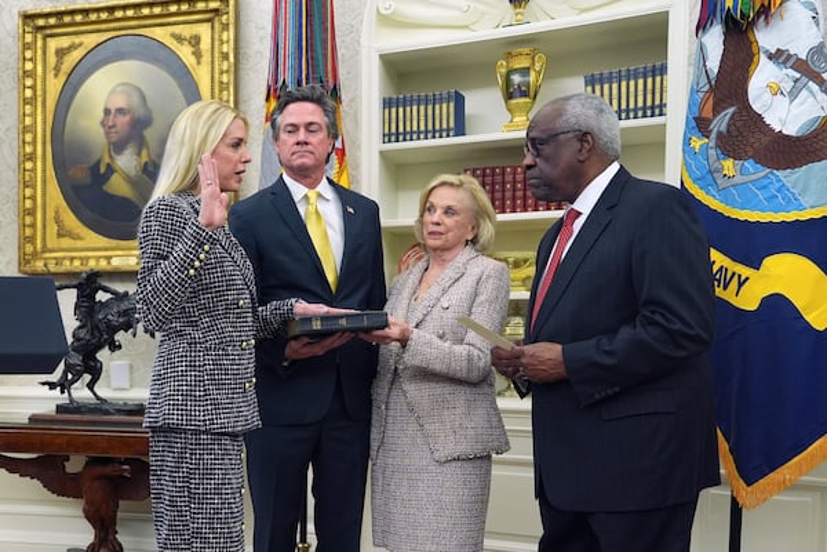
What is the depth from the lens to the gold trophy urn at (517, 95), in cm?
316.2
